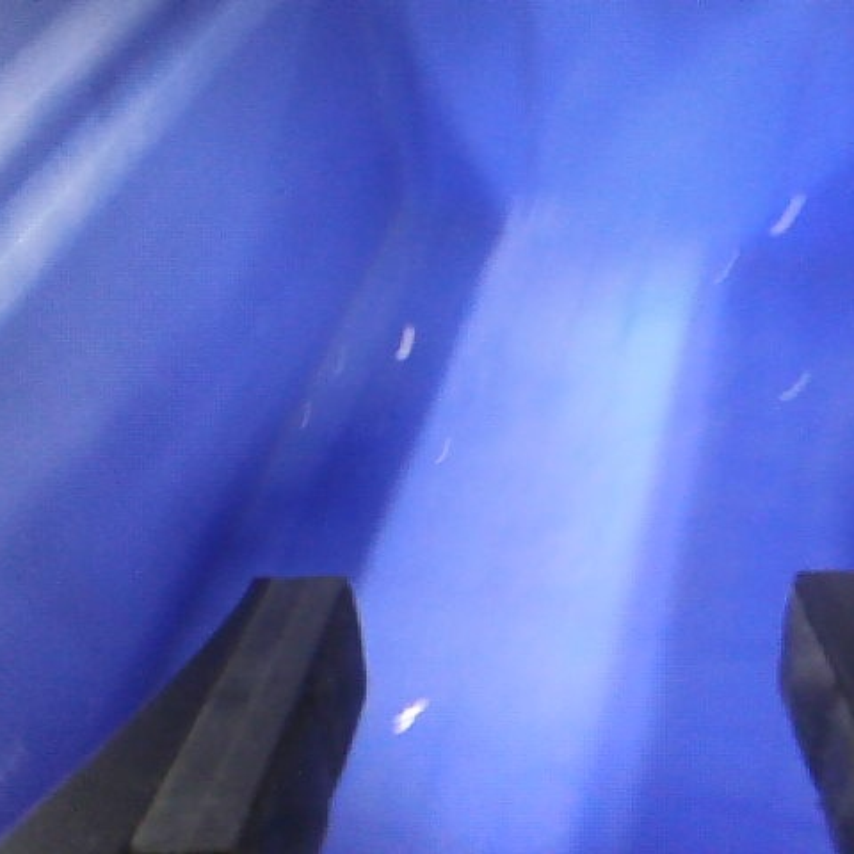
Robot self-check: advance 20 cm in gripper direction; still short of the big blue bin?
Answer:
yes
